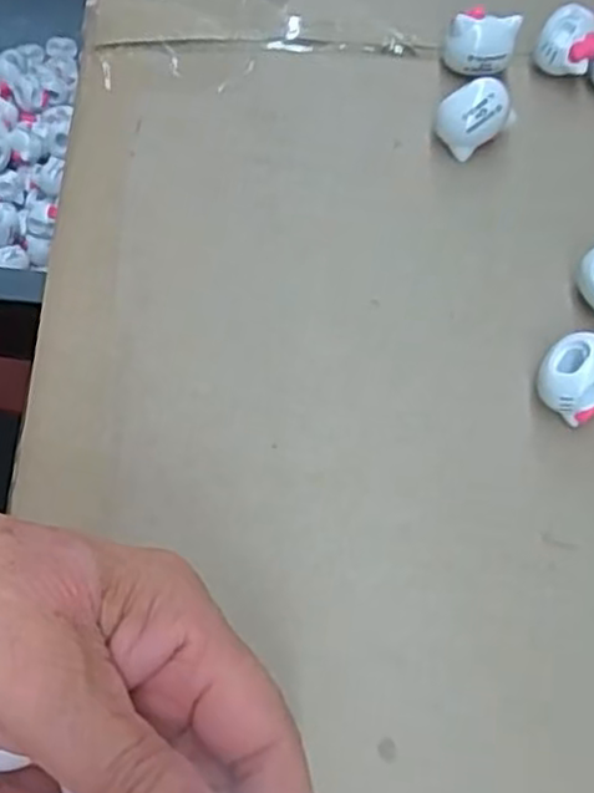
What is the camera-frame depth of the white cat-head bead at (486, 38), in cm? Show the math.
Opposite edges: (441, 43), (516, 43)
Physical size across the view ≈ 2.8 cm
Size in the image = 516 − 441 = 75 px
Focal length ≈ 840 px
Depth = focal length × physical size / size in the image = 840 × 2.8 / 75 = 31.4 cm
